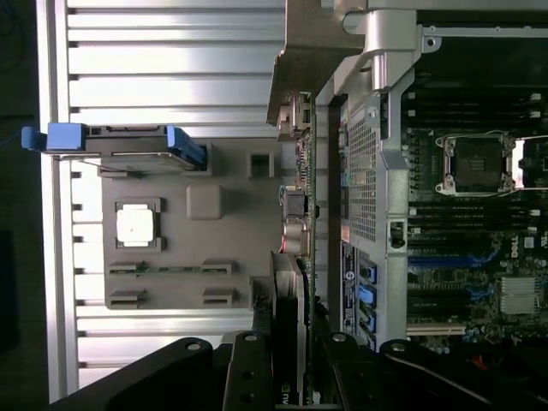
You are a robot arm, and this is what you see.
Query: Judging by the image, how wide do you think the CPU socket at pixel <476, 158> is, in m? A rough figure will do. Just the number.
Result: 0.08
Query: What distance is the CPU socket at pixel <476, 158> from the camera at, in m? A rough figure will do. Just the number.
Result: 0.40
